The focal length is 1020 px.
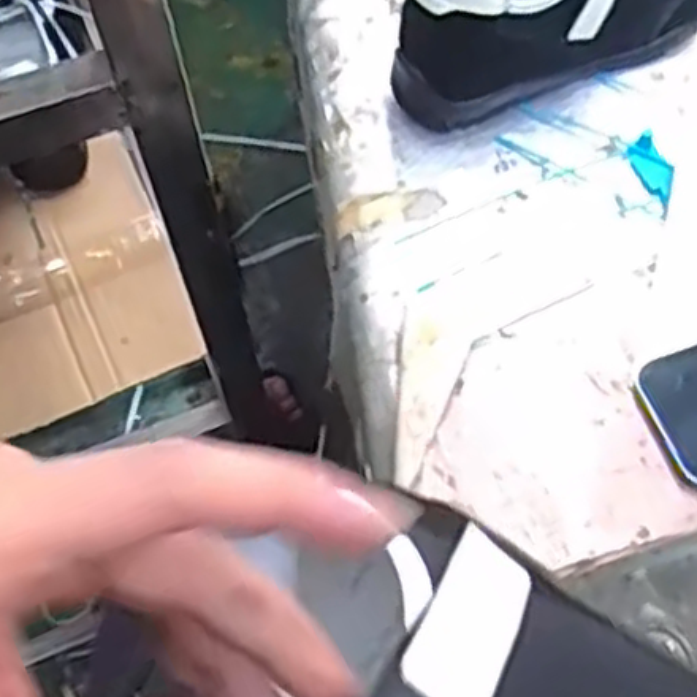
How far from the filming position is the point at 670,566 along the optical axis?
41.8 cm

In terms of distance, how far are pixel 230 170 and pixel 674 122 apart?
0.969 metres

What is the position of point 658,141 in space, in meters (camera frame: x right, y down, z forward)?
(0.184, -0.123, 0.602)

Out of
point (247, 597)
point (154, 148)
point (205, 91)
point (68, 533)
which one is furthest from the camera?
point (205, 91)

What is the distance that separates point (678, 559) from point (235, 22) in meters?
1.447

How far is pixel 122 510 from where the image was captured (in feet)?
0.645

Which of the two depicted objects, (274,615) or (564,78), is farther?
(564,78)

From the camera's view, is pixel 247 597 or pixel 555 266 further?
pixel 555 266

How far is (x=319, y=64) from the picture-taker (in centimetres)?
64.5

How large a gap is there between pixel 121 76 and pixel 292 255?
100.2 cm

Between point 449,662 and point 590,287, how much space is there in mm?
366

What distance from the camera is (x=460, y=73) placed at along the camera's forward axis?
1.904ft

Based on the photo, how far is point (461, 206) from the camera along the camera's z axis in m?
0.583

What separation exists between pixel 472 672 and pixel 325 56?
50.1 centimetres

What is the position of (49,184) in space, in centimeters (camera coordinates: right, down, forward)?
(-24.8, -13.6, 85.1)

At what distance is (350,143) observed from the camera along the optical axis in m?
0.614

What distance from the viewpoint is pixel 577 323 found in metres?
0.545

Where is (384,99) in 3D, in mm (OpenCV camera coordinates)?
(22, -152, 621)

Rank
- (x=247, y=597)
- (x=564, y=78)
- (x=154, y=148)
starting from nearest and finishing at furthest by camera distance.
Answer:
(x=247, y=597) < (x=154, y=148) < (x=564, y=78)

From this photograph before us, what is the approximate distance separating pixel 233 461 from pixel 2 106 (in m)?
0.294

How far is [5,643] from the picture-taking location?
0.197 meters

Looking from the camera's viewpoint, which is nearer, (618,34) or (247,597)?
(247,597)

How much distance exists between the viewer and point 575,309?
21.58 inches
